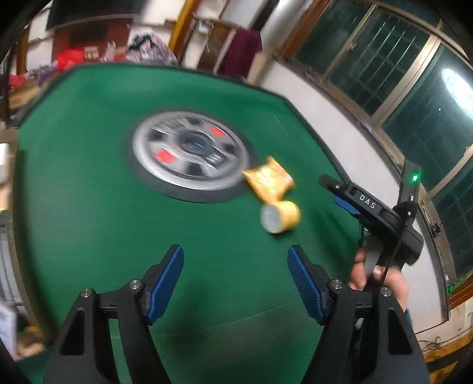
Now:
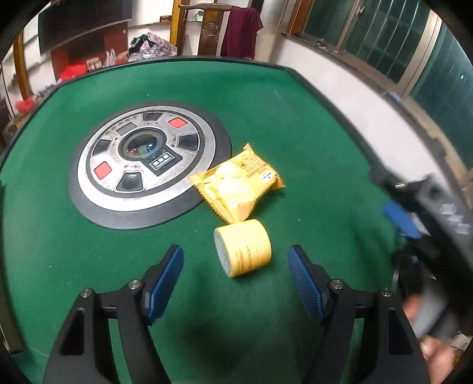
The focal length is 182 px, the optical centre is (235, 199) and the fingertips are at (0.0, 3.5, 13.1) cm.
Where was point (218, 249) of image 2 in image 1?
[267, 218]
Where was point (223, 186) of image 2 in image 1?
[264, 180]
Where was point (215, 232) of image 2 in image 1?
[264, 207]
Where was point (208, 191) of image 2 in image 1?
[257, 182]
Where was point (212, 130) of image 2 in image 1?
[243, 142]
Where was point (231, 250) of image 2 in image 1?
[282, 214]
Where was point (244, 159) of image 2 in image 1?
[272, 165]
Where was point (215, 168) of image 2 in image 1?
[255, 169]
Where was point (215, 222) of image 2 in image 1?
[258, 203]
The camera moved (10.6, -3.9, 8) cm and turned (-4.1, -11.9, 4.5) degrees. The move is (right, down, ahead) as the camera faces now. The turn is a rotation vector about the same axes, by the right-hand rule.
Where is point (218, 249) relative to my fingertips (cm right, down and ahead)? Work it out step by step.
Same point in image 1: (267, 218)
Lens distortion: small
Without the rotation = (267, 218) rotated by (4.1, 11.9, -4.5) degrees = (309, 201)
Parallax in x = 309 − 218 = 91 px
Pixels from centre = 309 − 235 = 74 px
Depth = (focal length × move right − pixels from centre × move ahead) / parallax = (182 × 10.6 − 74 × 8) / 91 = (1929.2 − 592) / 91 = 1337.2 / 91 = 14.7 cm
Right of the camera ≈ -1.4 cm
Down from the camera ≈ 4.2 cm
From the fingertips = (right, down, depth) − fingertips = (-1.4, 4.2, 14.7) − (0.0, 3.5, 13.1) = (-1.4, 0.7, 1.6) cm
If I closed now, would that point be between the fingertips? maybe
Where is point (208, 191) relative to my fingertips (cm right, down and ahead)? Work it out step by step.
Same point in image 1: (257, 182)
Lens distortion: small
Without the rotation = (257, 182) rotated by (4.1, 11.9, -4.5) degrees = (295, 164)
Parallax in x = 295 − 208 = 87 px
Pixels from centre = 295 − 235 = 60 px
Depth = (focal length × move right − pixels from centre × move ahead) / parallax = (182 × 10.6 − 60 × 8) / 87 = (1929.2 − 480) / 87 = 1449.2 / 87 = 16.7 cm
Right of the camera = (x − centre x) × depth / focal length = (208 − 235) × 16.7 / 182 = -2.5 cm
Down from the camera = (y − centre y) × depth / focal length = (191 − 199) × 16.7 / 182 = -0.7 cm
From the fingertips = (right, down, depth) − fingertips = (-2.5, -0.7, 16.7) − (0.0, 3.5, 13.1) = (-2.5, -4.2, 3.6) cm
If I closed now, would that point be between the fingertips? no
